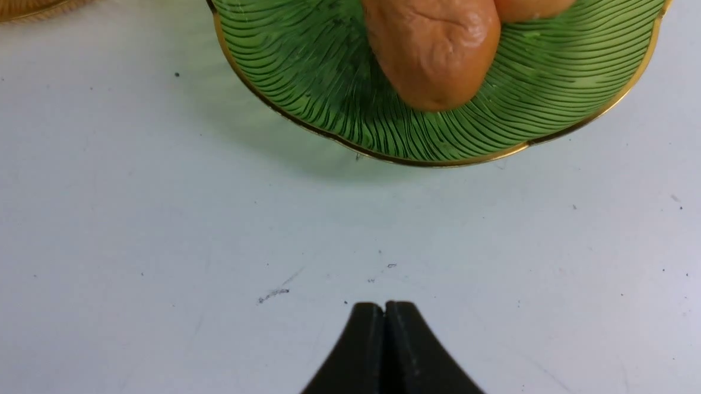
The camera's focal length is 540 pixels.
Q: Range to point <92, 275>? Use millimeters.
A: About 301 mm from the camera.
Q: does point <523, 190> exceed 220 mm in distance from the camera
True or false?
A: true
Q: Is the gap between the camera and point <223, 373> smaller than 560 mm? True or false?
A: true
